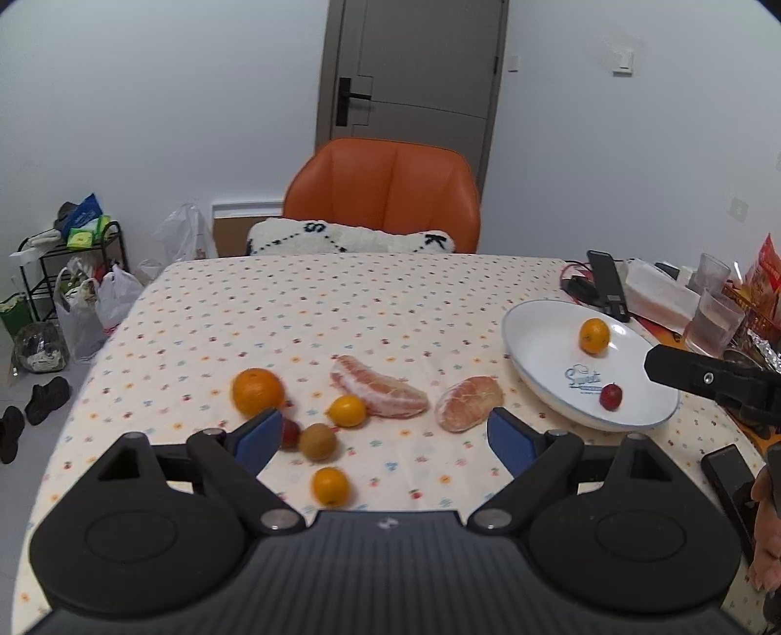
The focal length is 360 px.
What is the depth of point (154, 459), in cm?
7.3
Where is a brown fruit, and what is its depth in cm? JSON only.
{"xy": [318, 442], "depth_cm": 23.0}
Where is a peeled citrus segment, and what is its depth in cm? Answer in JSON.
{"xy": [386, 395], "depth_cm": 27.4}
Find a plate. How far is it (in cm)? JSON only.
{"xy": [541, 331], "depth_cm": 38.1}
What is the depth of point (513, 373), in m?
0.343
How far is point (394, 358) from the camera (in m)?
0.344
